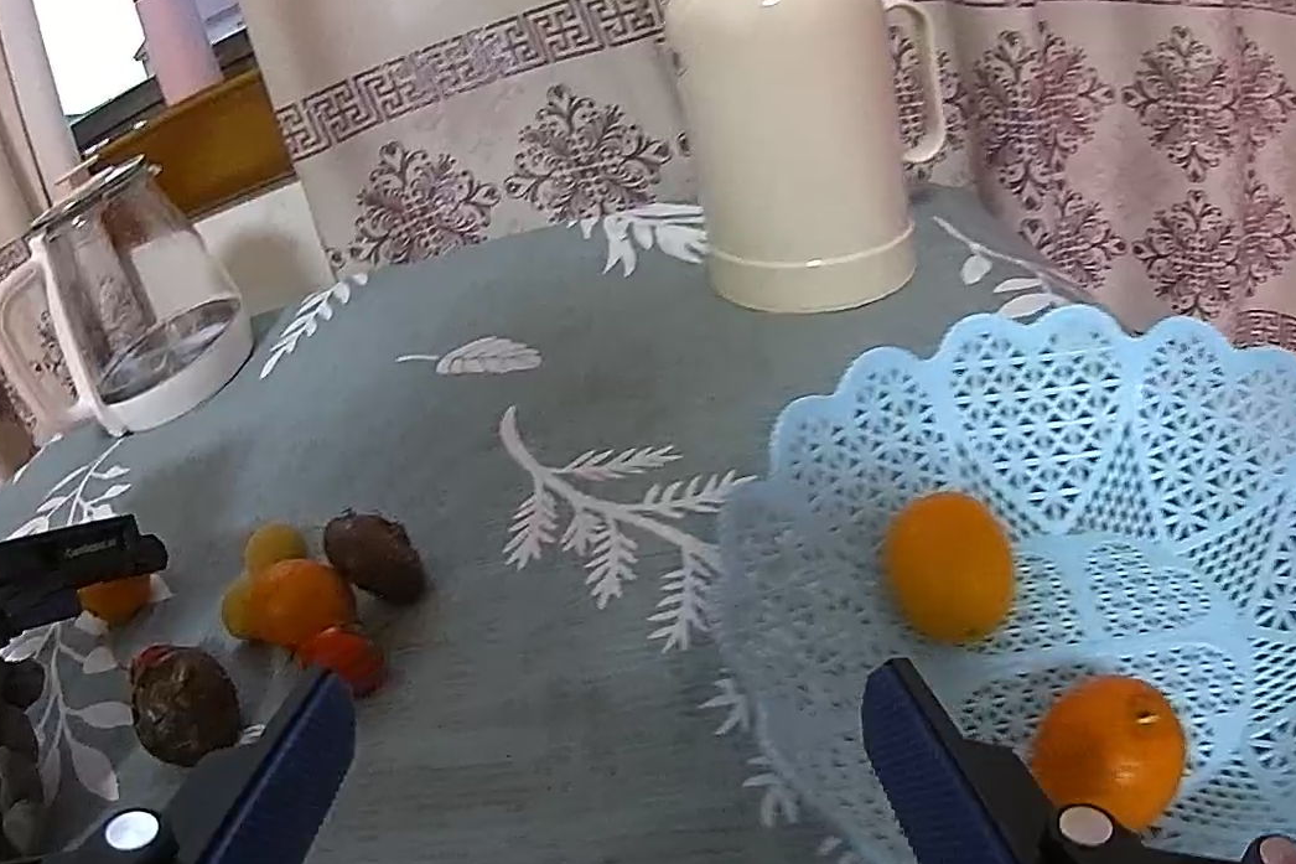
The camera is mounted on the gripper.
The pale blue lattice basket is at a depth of 0.187 meters.
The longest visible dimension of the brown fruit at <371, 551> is 0.044 meters.
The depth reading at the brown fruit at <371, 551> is 0.268 meters.
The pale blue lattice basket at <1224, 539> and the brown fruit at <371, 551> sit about 0.298 meters from each other.
